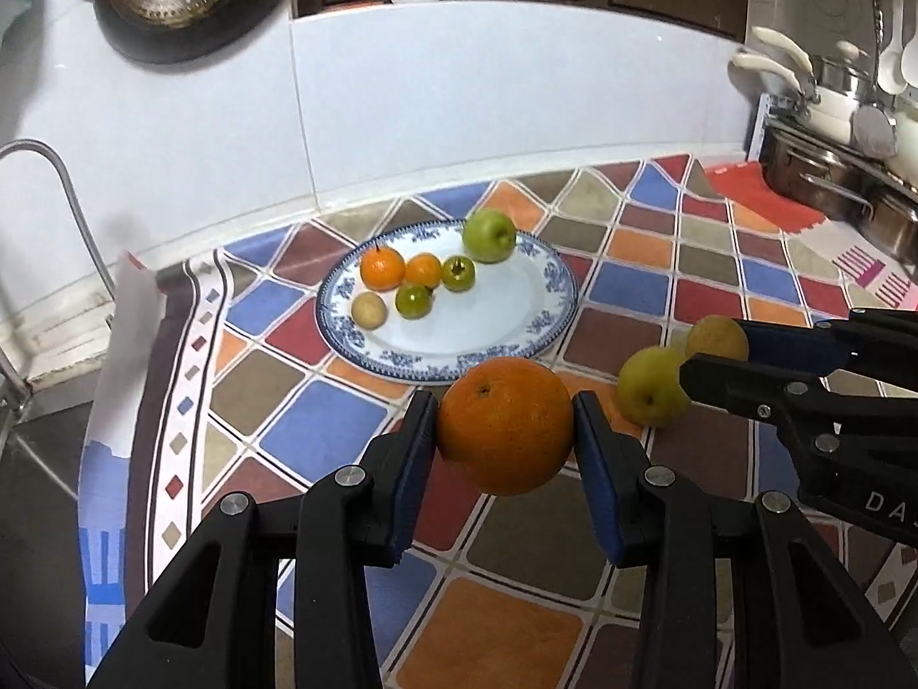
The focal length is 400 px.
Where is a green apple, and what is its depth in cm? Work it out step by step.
Location: (487, 235)
Endpoints: (461, 234), (517, 238)
Span in the image = √((517 − 461)² + (238 − 234)²) = 56 px
True span ≈ 5.1 cm
Distance from the camera = focal length × true span ÷ span in the image = 400 × 5.1 ÷ 56 = 36.4 cm
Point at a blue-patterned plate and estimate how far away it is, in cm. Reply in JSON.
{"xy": [509, 338], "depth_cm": 28.9}
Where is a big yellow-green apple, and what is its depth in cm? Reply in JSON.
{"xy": [650, 386], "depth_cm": 21.5}
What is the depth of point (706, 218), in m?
0.474
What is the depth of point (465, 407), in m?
0.106
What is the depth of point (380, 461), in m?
0.088
